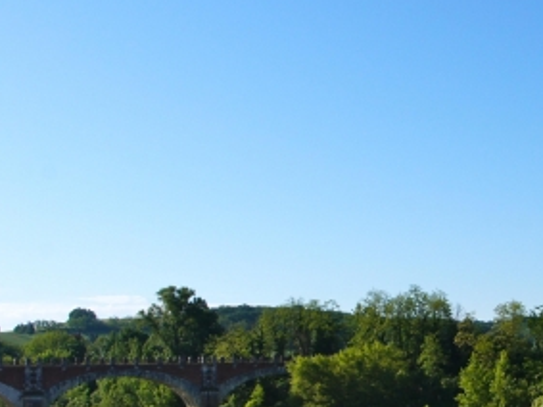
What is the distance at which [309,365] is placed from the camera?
250 ft

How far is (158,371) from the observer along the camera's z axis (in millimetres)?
73687

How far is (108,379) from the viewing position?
257 feet

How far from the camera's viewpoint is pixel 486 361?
246ft

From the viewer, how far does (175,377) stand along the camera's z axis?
74075 millimetres

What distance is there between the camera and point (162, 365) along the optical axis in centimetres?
7382

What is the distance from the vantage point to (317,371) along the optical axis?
250 ft

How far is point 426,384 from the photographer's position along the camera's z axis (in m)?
78.3

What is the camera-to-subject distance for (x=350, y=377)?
3007 inches
